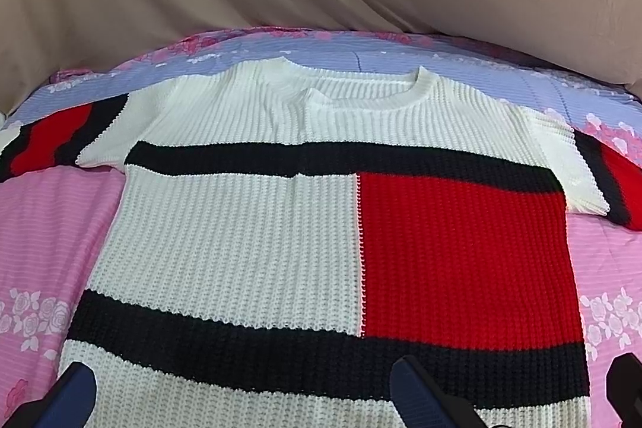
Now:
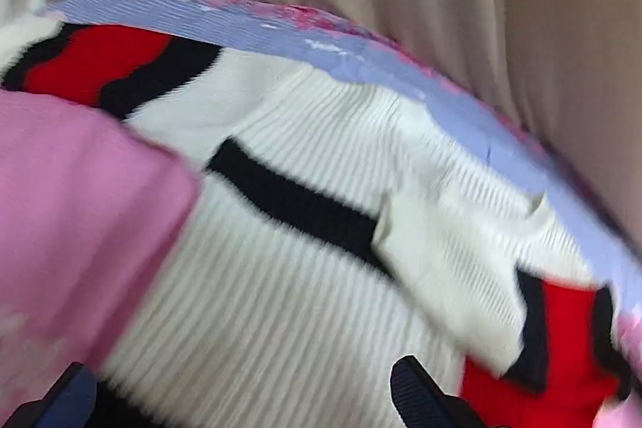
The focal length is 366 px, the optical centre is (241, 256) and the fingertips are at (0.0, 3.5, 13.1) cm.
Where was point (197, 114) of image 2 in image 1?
[118, 139]
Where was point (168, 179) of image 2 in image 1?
[109, 181]
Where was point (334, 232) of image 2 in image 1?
[221, 163]
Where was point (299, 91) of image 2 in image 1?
[183, 94]
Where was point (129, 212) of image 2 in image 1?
[90, 209]
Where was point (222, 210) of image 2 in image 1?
[140, 182]
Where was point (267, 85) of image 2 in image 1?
[160, 102]
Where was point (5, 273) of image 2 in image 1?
[24, 275]
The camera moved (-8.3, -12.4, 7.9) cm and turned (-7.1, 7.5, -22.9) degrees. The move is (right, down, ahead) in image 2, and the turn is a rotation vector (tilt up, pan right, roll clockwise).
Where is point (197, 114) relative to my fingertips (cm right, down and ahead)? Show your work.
Match in image 1: (118, 139)
Lens distortion: too large to triangulate
Estimated depth ≈ 27.3 cm
Right of the camera ≈ -3.5 cm
Down from the camera ≈ -11.2 cm
From the fingertips = (right, down, depth) - fingertips = (-3.5, -11.2, 27.3) - (0.0, 3.5, 13.1) = (-3.5, -14.7, 14.2) cm
Between the fingers? no
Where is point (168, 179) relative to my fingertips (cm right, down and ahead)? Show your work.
Match in image 1: (109, 181)
Lens distortion: too large to triangulate
Estimated depth ≈ 25.0 cm
Right of the camera ≈ -5.1 cm
Down from the camera ≈ -5.4 cm
From the fingertips = (right, down, depth) - fingertips = (-5.1, -5.4, 25.0) - (0.0, 3.5, 13.1) = (-5.1, -8.9, 11.9) cm
Between the fingers? no
